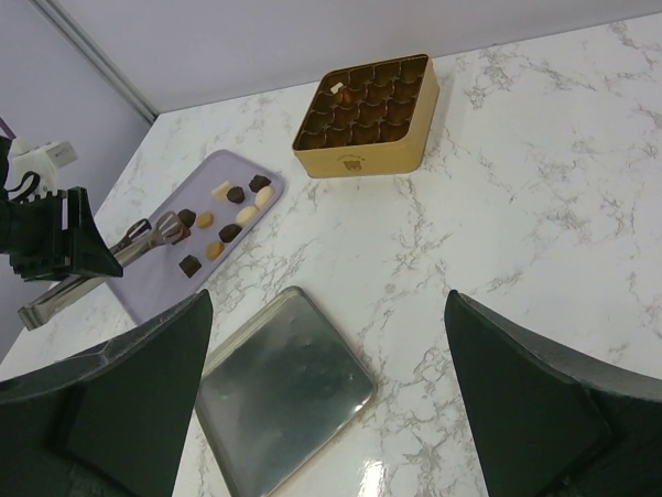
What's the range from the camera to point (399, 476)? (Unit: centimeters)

38.7

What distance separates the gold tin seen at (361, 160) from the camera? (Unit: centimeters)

58.6

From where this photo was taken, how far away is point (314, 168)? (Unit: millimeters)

632

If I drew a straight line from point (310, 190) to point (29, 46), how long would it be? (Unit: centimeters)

65.3

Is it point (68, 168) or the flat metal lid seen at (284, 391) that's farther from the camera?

point (68, 168)

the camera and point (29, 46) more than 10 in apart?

Yes

